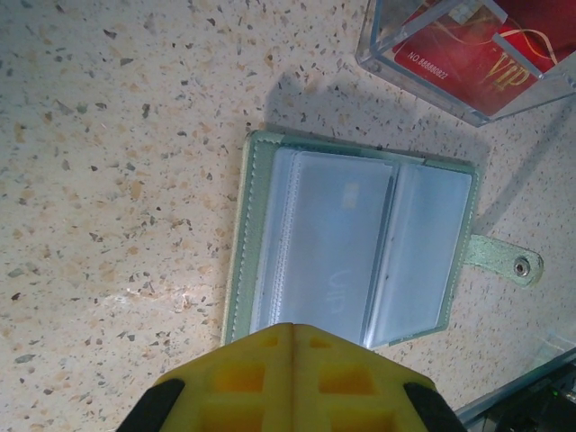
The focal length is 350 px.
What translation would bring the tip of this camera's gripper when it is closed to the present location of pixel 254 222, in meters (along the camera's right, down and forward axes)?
(-0.013, -0.032, 0.033)

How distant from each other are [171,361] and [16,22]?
0.372ft

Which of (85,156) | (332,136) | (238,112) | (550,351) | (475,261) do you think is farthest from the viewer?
(550,351)

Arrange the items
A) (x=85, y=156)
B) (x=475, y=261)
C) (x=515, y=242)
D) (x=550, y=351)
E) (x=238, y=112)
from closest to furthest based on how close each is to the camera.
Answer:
(x=85, y=156) → (x=238, y=112) → (x=475, y=261) → (x=515, y=242) → (x=550, y=351)

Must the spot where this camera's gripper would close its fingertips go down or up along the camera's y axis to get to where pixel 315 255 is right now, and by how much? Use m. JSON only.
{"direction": "up", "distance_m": 0.018}

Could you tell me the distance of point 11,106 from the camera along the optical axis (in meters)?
0.089

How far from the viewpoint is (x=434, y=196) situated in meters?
0.181

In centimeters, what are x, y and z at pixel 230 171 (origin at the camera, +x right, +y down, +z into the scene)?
(-2.1, -1.6, 12.6)

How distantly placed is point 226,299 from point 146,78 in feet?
0.259

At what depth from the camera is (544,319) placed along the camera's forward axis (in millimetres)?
342

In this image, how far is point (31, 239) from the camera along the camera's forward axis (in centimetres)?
9.7

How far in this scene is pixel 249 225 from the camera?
12.6 cm

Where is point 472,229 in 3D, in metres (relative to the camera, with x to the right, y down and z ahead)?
(0.121, 0.009, 0.228)

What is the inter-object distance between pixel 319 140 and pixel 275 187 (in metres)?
0.030

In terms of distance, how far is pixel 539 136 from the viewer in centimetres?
25.0

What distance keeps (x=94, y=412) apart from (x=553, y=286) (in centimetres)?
38.8

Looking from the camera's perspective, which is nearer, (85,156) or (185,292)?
(85,156)

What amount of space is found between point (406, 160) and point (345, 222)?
50mm

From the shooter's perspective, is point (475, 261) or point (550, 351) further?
point (550, 351)

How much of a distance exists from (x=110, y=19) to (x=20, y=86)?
0.030 metres

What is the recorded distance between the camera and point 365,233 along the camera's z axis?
15.7 centimetres

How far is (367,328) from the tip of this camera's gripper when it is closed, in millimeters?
93

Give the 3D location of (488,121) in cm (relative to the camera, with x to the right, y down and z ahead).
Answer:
(11.4, -5.4, 19.8)

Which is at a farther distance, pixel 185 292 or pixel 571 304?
pixel 571 304

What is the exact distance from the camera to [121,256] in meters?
0.112

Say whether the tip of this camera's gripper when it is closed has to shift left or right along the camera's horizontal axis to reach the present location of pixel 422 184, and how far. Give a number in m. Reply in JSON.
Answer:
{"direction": "right", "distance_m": 0.065}

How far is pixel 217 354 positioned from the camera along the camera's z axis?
0.074 meters
